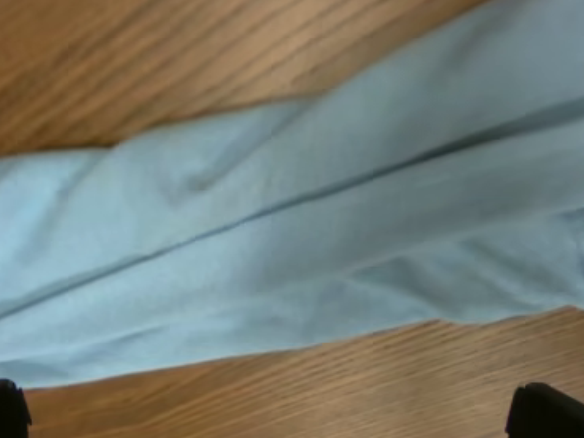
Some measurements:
Q1. Align with the blue cloth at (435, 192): left or right?
A1. right

Q2. Determine the axial distance between the fingertips and the blue cloth.
A2. 15.9cm

